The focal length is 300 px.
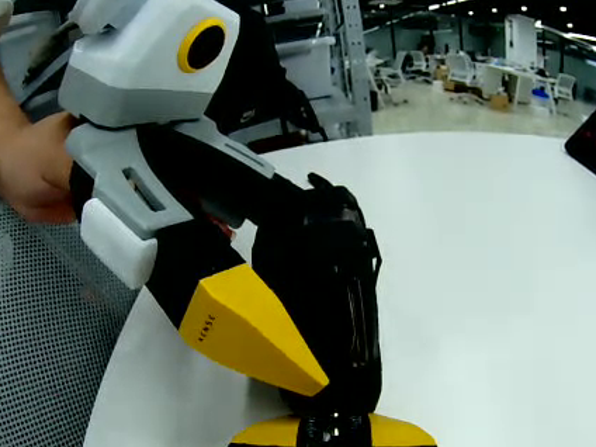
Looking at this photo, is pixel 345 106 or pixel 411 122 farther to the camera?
pixel 411 122

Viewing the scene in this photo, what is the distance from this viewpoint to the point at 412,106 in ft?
10.805

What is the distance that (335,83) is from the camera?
126.4 centimetres

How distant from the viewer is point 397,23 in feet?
14.057

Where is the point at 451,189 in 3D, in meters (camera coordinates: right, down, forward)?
(0.151, -0.039, 0.268)

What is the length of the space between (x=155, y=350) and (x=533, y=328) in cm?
24.4

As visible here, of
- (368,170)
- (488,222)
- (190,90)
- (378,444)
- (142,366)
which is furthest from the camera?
(368,170)

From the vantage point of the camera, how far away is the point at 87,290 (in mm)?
213

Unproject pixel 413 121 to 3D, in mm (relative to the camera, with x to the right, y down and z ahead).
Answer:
(1132, -1069, 2737)

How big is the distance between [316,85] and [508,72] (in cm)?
345.2

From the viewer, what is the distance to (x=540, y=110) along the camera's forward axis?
9.331 ft

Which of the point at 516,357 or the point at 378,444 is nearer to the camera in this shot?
the point at 378,444

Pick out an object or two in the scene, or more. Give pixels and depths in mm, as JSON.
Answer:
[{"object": "case", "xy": [335, 269], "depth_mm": 103}]

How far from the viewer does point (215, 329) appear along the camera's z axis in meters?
0.085

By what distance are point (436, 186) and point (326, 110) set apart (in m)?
0.738

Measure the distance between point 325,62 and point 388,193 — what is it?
0.911 m

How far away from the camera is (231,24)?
0.113 metres

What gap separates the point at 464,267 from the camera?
0.180 meters
